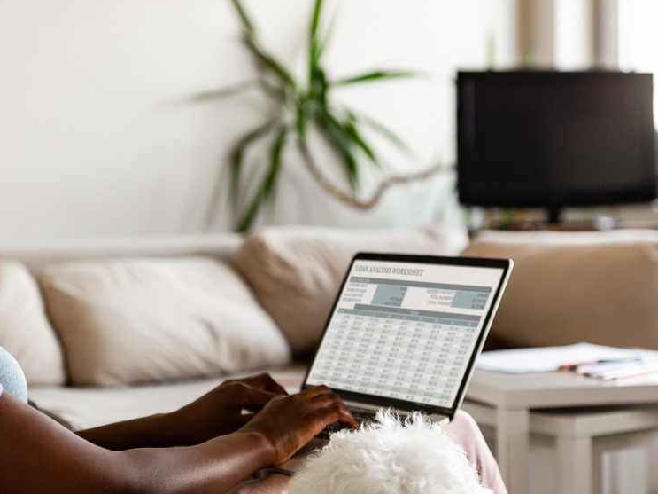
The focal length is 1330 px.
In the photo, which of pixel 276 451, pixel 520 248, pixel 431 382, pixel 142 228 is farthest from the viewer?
pixel 142 228

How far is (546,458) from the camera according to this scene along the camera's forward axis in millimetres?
2933

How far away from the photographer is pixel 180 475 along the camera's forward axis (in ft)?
4.03

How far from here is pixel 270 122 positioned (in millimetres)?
4283

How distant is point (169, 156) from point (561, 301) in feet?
4.74

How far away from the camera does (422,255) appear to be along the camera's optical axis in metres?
1.81

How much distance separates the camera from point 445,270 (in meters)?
1.78

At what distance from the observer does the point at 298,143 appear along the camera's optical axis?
4289mm

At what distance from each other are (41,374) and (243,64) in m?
1.61

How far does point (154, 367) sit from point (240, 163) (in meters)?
1.31

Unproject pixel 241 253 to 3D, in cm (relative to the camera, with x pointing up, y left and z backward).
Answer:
(-2, 23, -349)

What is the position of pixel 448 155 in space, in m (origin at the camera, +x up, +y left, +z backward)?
(0.33, -0.43, -4.80)

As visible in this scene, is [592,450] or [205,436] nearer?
[205,436]

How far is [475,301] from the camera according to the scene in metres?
1.70

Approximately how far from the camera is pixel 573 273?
3111 mm

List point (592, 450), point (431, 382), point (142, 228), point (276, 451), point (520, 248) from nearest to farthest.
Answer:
point (276, 451), point (431, 382), point (592, 450), point (520, 248), point (142, 228)

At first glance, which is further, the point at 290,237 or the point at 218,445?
the point at 290,237

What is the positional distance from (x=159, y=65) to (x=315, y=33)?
571mm

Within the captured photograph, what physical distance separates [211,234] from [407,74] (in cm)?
85

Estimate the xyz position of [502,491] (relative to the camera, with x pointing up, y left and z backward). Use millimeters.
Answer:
(-309, -219, -1683)

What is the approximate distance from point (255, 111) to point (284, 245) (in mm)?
927

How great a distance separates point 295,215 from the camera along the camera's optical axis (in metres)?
4.37

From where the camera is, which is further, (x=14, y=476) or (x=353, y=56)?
(x=353, y=56)
